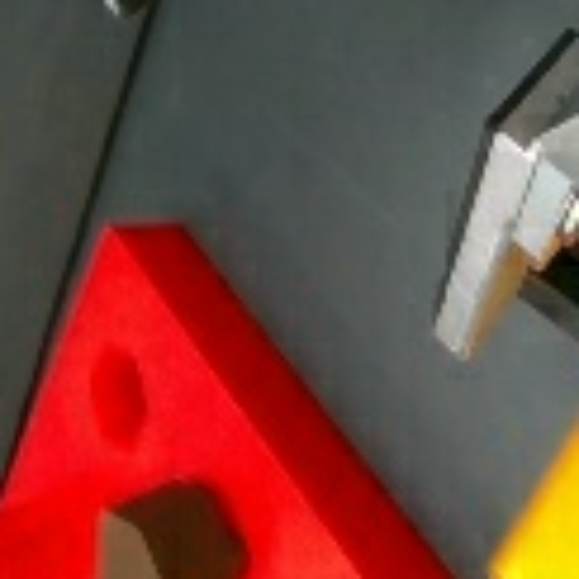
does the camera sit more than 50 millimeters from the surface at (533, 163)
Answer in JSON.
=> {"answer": true}
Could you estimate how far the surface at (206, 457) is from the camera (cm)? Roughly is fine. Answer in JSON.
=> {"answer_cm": 31}
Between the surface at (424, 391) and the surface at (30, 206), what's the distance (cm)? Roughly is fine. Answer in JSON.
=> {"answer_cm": 22}
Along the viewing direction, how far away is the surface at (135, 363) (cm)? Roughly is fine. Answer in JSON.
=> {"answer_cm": 36}
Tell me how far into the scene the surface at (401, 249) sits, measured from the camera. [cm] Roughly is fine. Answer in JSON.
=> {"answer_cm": 31}
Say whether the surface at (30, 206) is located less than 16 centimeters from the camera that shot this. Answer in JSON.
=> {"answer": false}
